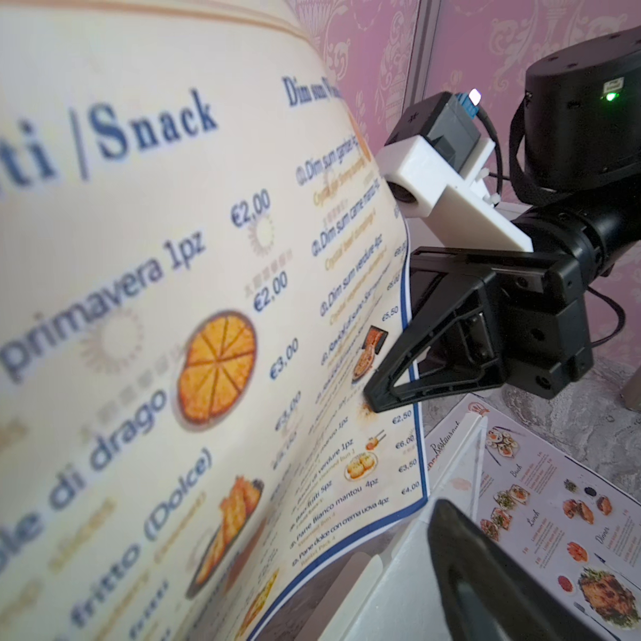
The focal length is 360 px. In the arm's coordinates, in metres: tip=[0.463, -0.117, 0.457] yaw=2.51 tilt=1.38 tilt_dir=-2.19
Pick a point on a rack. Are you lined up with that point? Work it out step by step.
Rack: at (386, 588)
Spot straight below the gripper: below the image
Error right in the image ≈ 0.056 m
Error up in the image ≈ 0.030 m
Image right, in the arm's axes = (cos(yaw), sin(yaw)) = (cos(2.51), sin(2.51)) = (-0.807, 0.590)
Image up, in the arm's axes = (-sin(yaw), cos(yaw)) = (-0.590, -0.807)
Move = error right * image right + error up * image up = 0.056 * (-0.807, 0.590) + 0.030 * (-0.590, -0.807) = (-0.063, 0.009) m
Goal = tip + move = (0.463, -0.117) + (-0.063, 0.009) = (0.400, -0.108) m
Distance to move = sqrt((-0.063)^2 + 0.009^2) = 0.064 m
Lined up (within 0.02 m)? 0.064 >= 0.02, so no
